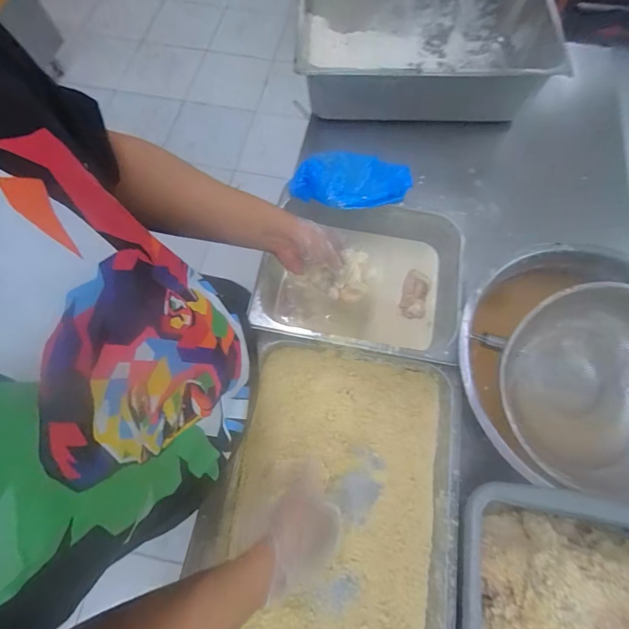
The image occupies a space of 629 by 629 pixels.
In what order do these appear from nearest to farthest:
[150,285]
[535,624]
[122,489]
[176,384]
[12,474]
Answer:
1. [12,474]
2. [122,489]
3. [150,285]
4. [176,384]
5. [535,624]

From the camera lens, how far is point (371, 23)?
813 mm

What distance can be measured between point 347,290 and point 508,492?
0.319 meters

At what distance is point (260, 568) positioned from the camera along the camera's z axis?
392 millimetres

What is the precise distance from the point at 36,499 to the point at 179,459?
137 mm

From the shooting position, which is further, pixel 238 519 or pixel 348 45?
pixel 348 45

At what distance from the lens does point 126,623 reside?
349 mm

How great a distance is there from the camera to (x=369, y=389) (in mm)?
589

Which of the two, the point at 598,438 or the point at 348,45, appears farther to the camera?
the point at 348,45

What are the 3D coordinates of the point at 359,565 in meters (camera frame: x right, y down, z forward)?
(0.065, 0.356, 0.533)

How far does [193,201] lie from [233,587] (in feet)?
1.392

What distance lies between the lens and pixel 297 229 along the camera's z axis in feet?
1.527

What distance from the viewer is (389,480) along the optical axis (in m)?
0.563

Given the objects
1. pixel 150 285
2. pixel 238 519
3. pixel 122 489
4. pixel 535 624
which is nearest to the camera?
pixel 122 489

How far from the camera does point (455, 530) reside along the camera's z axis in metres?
0.491

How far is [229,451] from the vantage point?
1.258 feet

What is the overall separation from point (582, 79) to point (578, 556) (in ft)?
3.918

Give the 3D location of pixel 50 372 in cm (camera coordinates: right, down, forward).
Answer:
(-13.6, 2.9, 19.0)

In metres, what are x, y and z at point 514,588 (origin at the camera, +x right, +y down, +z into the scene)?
(0.226, 0.308, 0.420)

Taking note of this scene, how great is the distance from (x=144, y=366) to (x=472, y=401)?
1.348ft

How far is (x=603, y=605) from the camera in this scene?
38.8 centimetres

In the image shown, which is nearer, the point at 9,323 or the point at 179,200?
the point at 9,323

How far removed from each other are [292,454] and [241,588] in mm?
195
